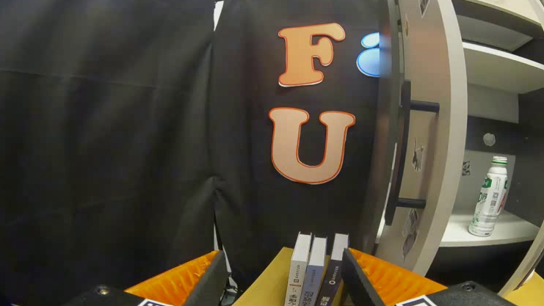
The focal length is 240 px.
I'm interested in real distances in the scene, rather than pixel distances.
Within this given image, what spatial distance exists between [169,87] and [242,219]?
2.185 feet

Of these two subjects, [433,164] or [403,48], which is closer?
[433,164]

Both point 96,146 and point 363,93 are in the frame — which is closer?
point 96,146

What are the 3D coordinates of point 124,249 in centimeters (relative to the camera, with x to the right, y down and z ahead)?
(-45.0, 33.6, 55.4)

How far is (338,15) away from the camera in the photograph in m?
0.857

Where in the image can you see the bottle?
(491, 196)

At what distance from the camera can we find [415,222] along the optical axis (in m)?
0.194

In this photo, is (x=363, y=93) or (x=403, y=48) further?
(x=363, y=93)

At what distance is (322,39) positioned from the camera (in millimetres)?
857

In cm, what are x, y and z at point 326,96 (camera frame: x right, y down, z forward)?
(20.7, -24.4, 85.5)

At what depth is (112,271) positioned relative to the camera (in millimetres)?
492

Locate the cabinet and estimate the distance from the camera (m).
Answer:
(478, 71), 0.405 m

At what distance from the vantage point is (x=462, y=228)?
1.358ft

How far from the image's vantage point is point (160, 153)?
718 mm

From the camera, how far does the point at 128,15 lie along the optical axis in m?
0.530

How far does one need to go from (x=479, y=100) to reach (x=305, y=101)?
0.649 metres

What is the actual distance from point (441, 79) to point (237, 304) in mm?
745

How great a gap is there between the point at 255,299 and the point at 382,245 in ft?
1.524

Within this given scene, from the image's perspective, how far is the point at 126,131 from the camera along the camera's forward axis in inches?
23.45
